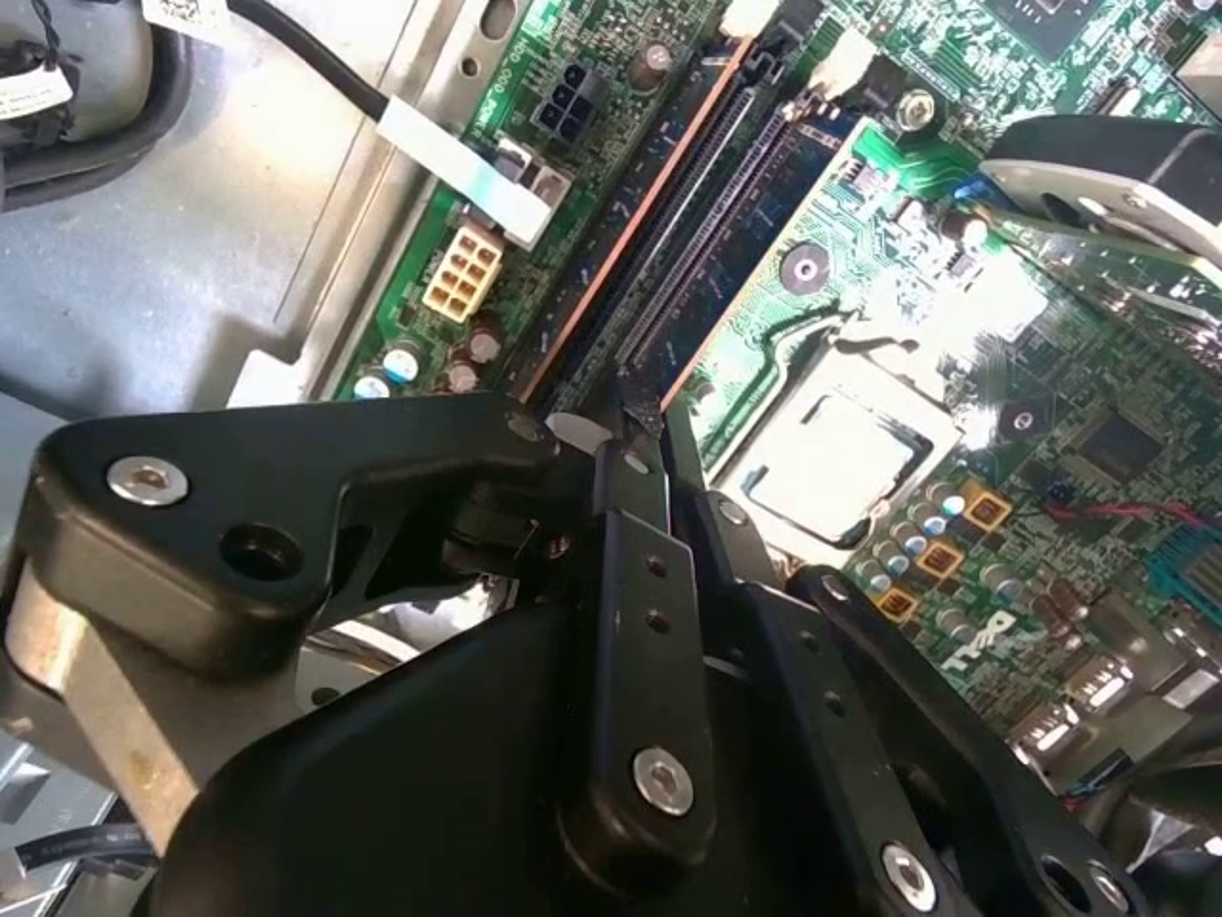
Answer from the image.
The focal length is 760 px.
After the white connector and the long black memory sockets trade places, the white connector ends up on which side of where it started in the image, right or left?
Answer: right
Wiping the photo from its left edge toward its right edge, which gets reached sooner, the white connector or the long black memory sockets?
Answer: the white connector
